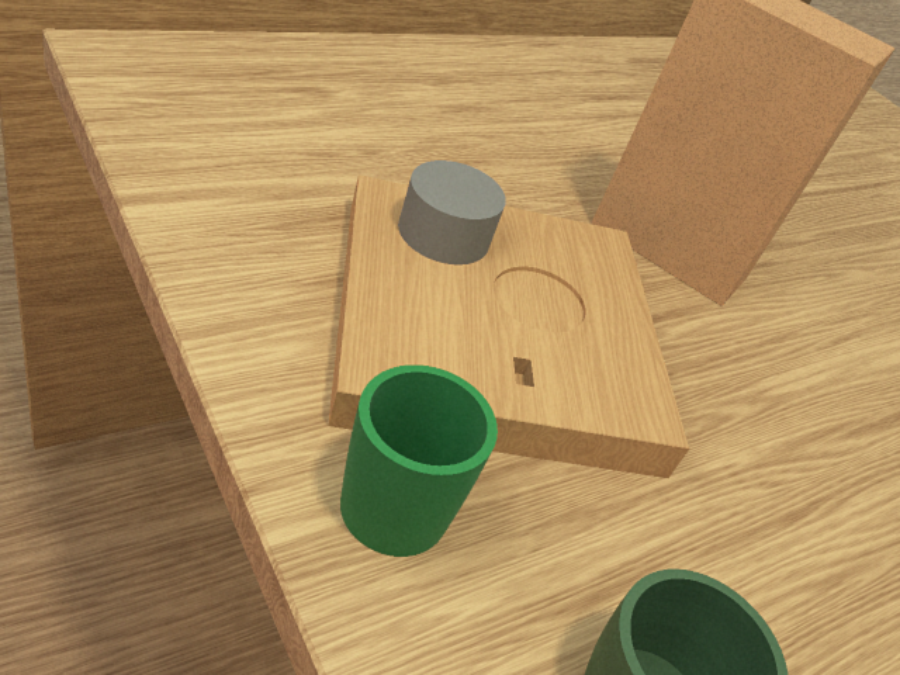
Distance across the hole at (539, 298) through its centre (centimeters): 5.4
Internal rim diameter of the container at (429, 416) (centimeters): 4.8
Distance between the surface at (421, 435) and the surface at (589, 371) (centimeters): 10.9
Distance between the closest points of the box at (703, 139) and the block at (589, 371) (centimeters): 2.4
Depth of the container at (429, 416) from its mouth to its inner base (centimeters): 6.1
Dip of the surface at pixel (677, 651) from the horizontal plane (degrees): 80
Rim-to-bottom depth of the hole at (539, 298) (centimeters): 0.3
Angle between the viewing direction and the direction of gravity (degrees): 49
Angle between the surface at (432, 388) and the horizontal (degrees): 89
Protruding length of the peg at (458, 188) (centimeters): 3.2
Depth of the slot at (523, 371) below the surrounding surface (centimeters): 1.1
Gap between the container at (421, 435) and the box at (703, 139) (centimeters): 25.7
